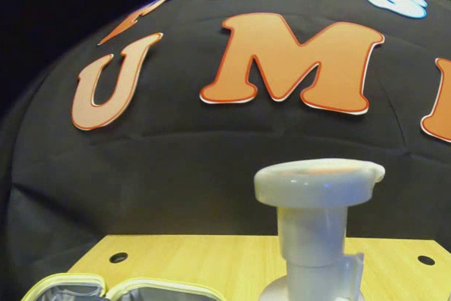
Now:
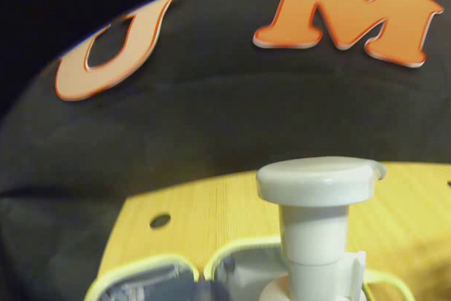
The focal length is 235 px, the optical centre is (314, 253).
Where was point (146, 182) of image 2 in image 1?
[123, 226]
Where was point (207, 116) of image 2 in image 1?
[170, 173]
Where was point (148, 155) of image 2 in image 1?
[126, 200]
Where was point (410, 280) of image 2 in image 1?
out of view
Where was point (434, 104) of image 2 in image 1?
[394, 163]
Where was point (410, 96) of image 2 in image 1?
[364, 156]
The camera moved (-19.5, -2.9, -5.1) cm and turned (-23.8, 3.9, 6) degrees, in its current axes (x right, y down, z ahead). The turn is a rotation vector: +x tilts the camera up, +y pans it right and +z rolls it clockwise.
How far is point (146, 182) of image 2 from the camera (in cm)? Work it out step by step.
Same point in image 1: (123, 226)
Lens distortion: too large to triangulate
Depth ≈ 47.7 cm
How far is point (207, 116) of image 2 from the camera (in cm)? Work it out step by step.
Same point in image 1: (170, 173)
Lens distortion: too large to triangulate
Depth ≈ 38.0 cm
